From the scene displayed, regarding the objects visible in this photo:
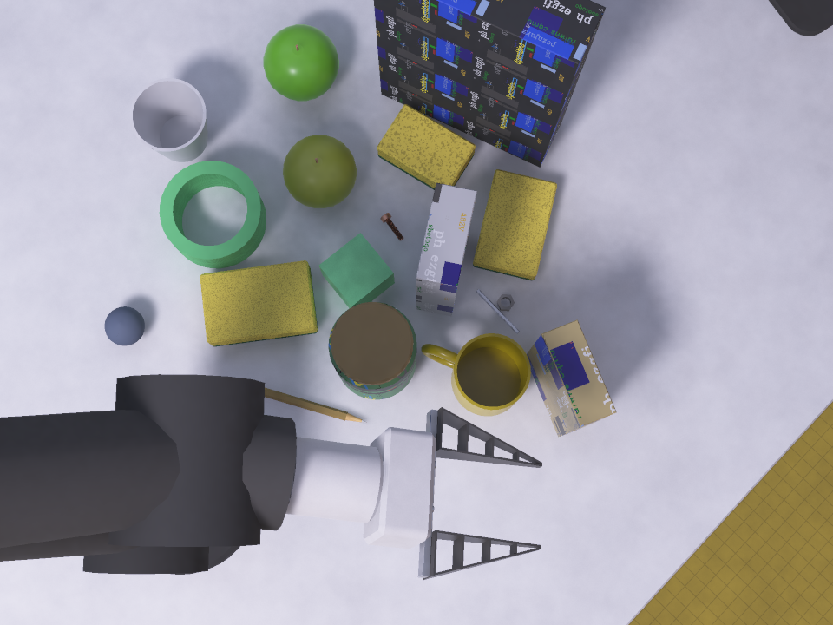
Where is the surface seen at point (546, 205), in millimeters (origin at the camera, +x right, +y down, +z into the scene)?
(135, -112, 1216)

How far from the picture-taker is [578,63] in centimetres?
95.5

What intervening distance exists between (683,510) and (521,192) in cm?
36.6

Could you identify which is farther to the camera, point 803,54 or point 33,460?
point 803,54

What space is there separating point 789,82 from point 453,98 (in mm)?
381

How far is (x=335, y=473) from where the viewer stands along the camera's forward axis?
2.751 feet

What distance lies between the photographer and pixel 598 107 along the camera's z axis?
1.260 m

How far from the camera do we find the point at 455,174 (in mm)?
1214

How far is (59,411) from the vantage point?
1.206 metres

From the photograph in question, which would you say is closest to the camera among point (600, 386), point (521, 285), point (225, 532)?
point (225, 532)

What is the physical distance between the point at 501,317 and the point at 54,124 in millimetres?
523

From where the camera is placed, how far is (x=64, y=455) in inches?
28.77

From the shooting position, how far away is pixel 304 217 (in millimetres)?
1240

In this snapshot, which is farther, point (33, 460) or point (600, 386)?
point (600, 386)

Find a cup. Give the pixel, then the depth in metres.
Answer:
(170, 119), 1.253 metres

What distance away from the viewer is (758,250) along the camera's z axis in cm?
123.5

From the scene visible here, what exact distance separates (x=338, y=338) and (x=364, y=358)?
30mm

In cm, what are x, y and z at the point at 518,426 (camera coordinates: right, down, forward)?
(10.5, 11.8, 120.4)
